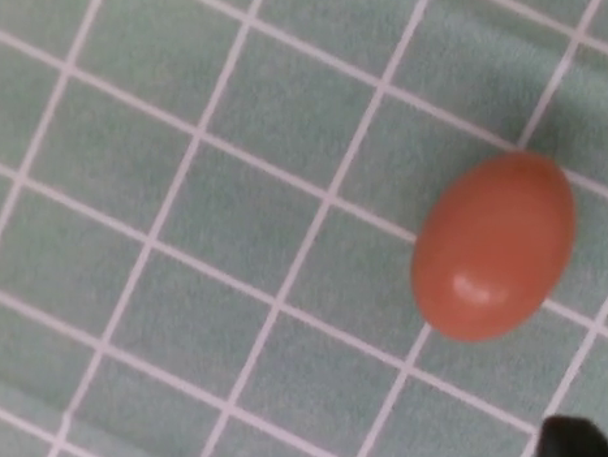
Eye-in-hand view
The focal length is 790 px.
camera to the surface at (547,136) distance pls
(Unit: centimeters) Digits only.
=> 24.9
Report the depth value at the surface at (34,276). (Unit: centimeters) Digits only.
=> 27.1
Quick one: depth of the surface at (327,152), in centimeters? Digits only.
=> 25.7
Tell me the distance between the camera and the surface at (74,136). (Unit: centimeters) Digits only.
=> 26.6
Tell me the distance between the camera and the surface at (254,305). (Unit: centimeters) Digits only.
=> 26.4
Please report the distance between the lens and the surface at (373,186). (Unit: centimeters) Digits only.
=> 25.6
